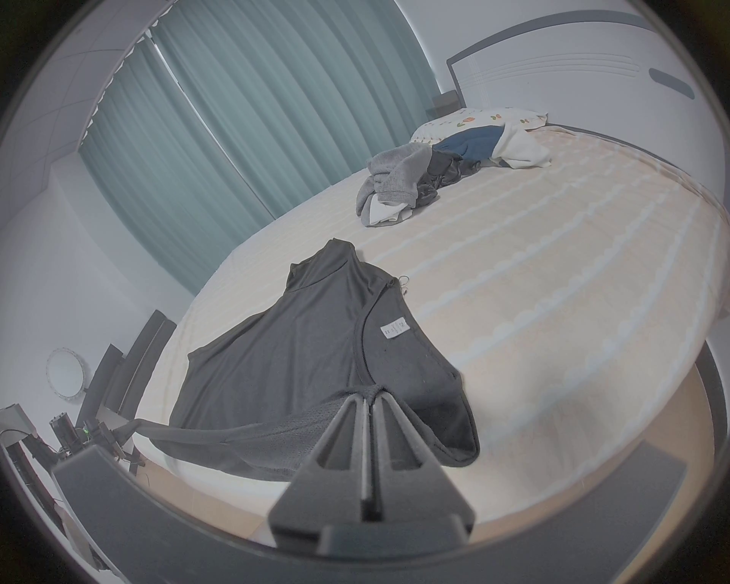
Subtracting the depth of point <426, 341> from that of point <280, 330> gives five inches.
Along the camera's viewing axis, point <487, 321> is seven inches out.
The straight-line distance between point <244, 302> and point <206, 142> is sixty-four inches.
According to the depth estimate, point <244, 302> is twenty-one inches from the camera.
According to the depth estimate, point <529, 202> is eleven inches from the camera.
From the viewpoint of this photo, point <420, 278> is eleven inches away.
